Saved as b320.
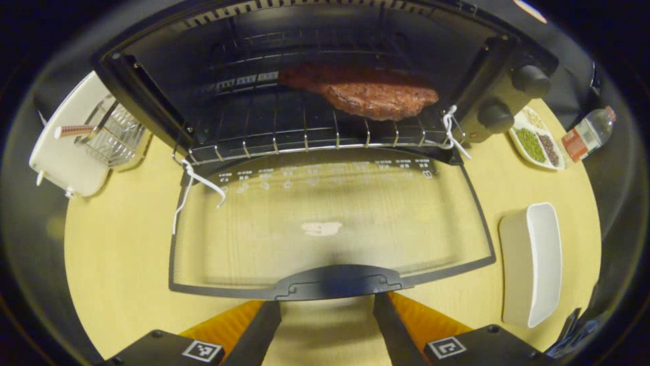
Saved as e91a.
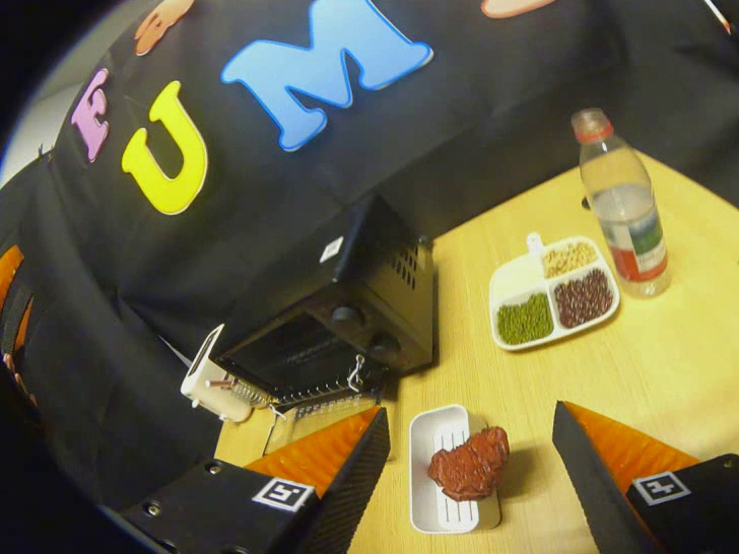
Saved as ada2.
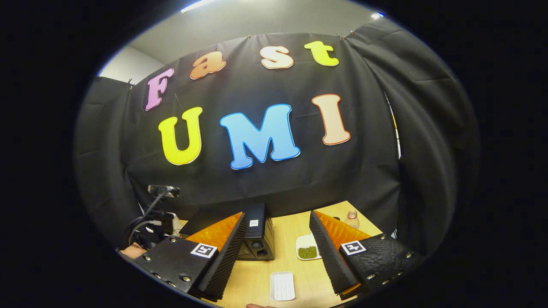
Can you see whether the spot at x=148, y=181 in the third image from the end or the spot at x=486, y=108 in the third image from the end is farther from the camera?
the spot at x=148, y=181 in the third image from the end

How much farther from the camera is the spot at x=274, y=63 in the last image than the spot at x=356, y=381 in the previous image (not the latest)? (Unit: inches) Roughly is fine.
6 inches

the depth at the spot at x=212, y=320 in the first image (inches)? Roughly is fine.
~3 inches

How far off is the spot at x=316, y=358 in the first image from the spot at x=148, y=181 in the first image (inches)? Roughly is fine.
~12 inches

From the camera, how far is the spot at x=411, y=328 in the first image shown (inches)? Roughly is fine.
~3 inches

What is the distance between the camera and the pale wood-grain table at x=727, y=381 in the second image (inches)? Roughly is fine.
~5 inches

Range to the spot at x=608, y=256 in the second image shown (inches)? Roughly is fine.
~12 inches

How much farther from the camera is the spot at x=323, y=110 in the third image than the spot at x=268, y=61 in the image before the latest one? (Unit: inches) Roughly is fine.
6 inches

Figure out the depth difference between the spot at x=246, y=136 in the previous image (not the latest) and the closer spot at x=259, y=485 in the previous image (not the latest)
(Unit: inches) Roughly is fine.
~20 inches

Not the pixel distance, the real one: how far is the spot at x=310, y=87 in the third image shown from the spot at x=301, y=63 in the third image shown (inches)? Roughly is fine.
~7 inches

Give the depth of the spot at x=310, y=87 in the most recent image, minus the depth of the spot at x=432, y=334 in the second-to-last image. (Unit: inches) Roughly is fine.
6 inches

